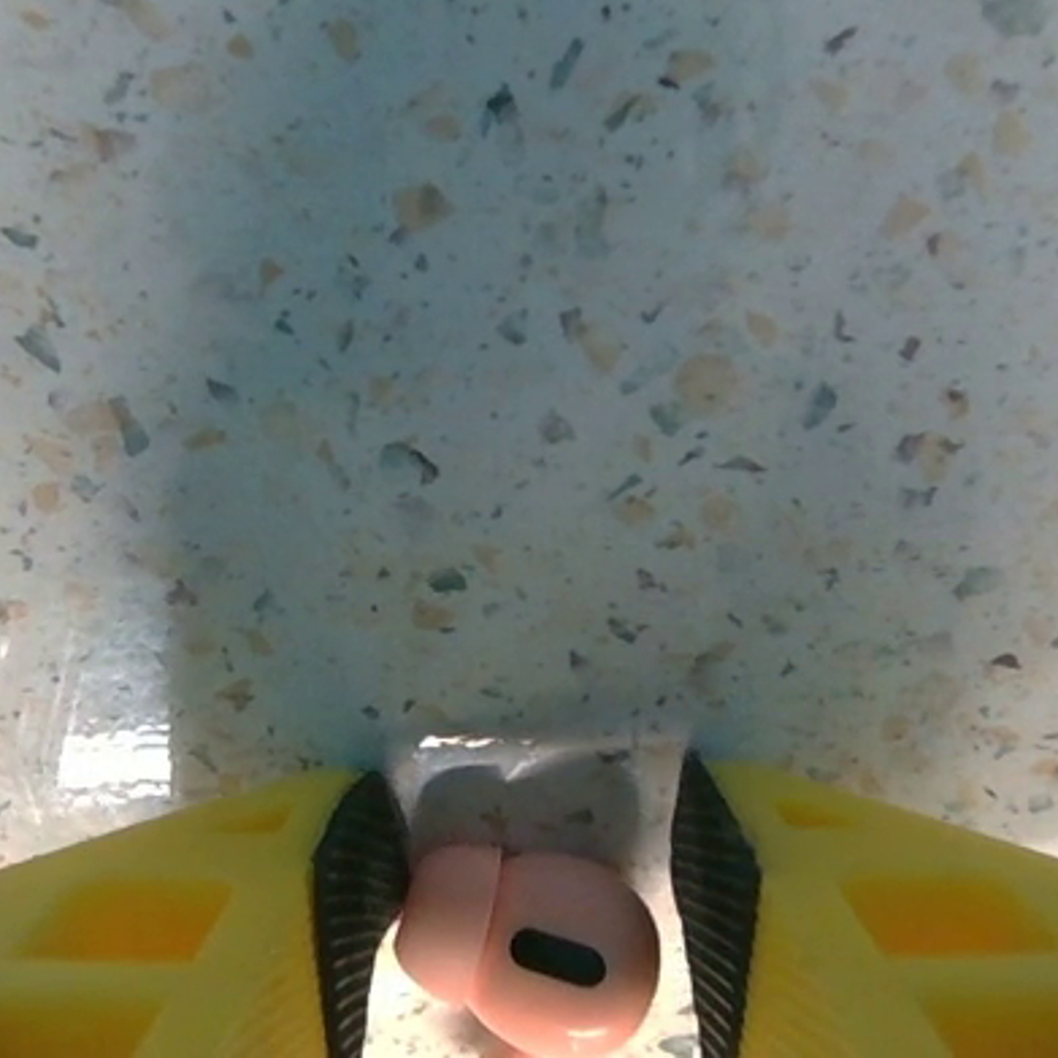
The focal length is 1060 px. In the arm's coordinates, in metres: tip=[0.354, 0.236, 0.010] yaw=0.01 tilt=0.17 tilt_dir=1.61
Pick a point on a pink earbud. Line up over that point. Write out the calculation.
Pink earbud: pixel (542, 943)
Spot straight below the gripper: (528, 812)
Error right in the image ≈ 0.001 m
Error up in the image ≈ -0.007 m
Image right, in the arm's axes = (cos(yaw), sin(yaw)) = (cos(0.01), sin(0.01)) = (1.000, 0.010)
Image up, in the arm's axes = (-sin(yaw), cos(yaw)) = (-0.010, 1.000)
Move = error right × image right + error up × image up = 0.001 × (1.000, 0.010) + (-0.007) × (-0.010, 1.000) = (0.001, -0.007) m
Target = tip + move = (0.354, 0.236) + (0.001, -0.007) = (0.355, 0.229) m
Length of the move = √(0.001² + (-0.007)²) = 0.007 m
Already lined up (within 0.02 m)? 0.007 < 0.02, so yes
